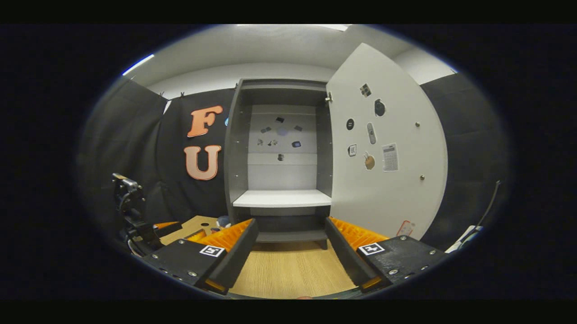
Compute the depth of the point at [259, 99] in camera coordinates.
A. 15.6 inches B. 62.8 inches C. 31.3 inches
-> A
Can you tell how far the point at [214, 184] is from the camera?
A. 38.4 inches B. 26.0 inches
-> B
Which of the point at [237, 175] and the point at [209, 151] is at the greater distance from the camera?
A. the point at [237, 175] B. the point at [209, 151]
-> B
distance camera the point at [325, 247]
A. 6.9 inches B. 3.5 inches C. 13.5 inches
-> C
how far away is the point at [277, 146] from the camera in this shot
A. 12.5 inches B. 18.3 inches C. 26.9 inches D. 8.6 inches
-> B
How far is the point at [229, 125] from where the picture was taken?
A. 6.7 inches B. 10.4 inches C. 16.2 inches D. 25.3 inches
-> B
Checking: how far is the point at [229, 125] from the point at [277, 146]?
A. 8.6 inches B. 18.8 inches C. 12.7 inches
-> A
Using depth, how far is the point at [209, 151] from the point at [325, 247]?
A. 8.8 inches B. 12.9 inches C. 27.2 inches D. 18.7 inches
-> C
